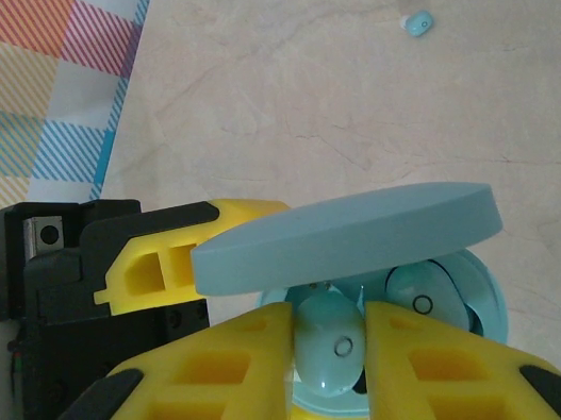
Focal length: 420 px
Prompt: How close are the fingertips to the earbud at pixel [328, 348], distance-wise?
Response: 0.008 m.

